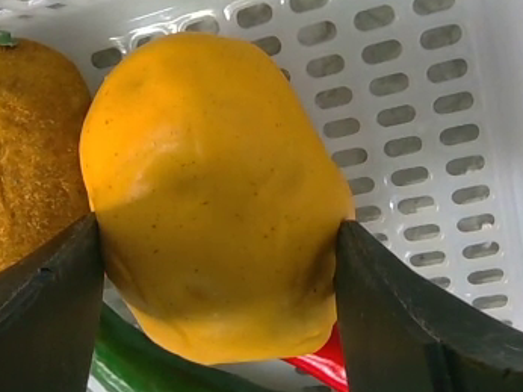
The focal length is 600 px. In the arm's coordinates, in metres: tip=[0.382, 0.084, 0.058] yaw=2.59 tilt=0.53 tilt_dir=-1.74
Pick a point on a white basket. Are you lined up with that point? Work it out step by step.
White basket: at (470, 26)
Where the gripper would land: (219, 232)
Offset right in the picture ~ 0.058 m
Offset up in the picture ~ 0.046 m
Picture right, in the arm's axes = (cos(yaw), sin(yaw)) = (cos(2.59), sin(2.59)) = (-0.852, 0.524)
Picture up, in the arm's axes = (-sin(yaw), cos(yaw)) = (-0.524, -0.852)
Move = offset right * picture right + offset up * picture up = 0.058 * (-0.852, 0.524) + 0.046 * (-0.524, -0.852) = (-0.074, -0.009) m
Goal = tip + move = (0.382, 0.084) + (-0.074, -0.009) = (0.308, 0.075) m
Distance to move = sqrt((-0.074)**2 + (-0.009)**2) = 0.075 m
Lined up (within 0.02 m)? 0.075 >= 0.02, so no
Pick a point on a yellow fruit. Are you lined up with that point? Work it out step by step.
Yellow fruit: at (215, 193)
Where the gripper would land: (219, 232)
Offset right in the picture ~ 0.004 m
Offset up in the picture ~ 0.019 m
Picture right, in the arm's axes = (cos(yaw), sin(yaw)) = (cos(2.59), sin(2.59)) = (-0.852, 0.524)
Picture up, in the arm's axes = (-sin(yaw), cos(yaw)) = (-0.524, -0.852)
Move = offset right * picture right + offset up * picture up = 0.004 * (-0.852, 0.524) + 0.019 * (-0.524, -0.852) = (-0.013, -0.014) m
Goal = tip + move = (0.382, 0.084) + (-0.013, -0.014) = (0.369, 0.070) m
Distance to move = sqrt((-0.013)**2 + (-0.014)**2) = 0.019 m
Lined up (within 0.02 m)? 0.019 < 0.02, so yes
